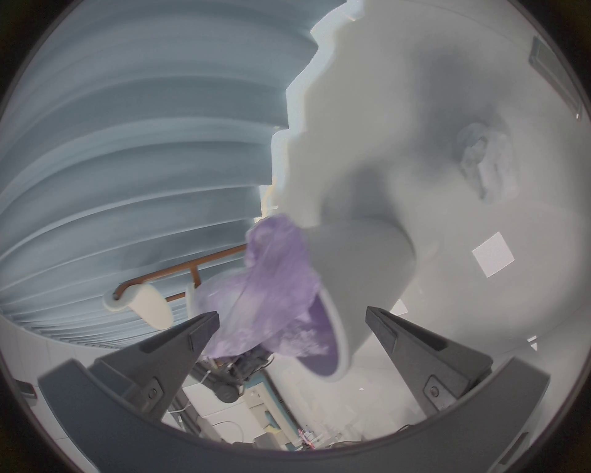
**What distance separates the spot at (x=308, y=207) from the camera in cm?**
47.8 centimeters

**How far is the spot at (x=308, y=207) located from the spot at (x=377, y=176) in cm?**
23.1 centimeters

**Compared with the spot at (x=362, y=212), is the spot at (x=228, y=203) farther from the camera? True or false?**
true

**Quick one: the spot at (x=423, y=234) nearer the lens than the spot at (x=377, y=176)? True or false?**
true

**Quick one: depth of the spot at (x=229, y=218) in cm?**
64.5 centimeters

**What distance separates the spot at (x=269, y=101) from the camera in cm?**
35.7 centimeters

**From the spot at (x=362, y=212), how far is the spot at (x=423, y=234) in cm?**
13.5 centimeters

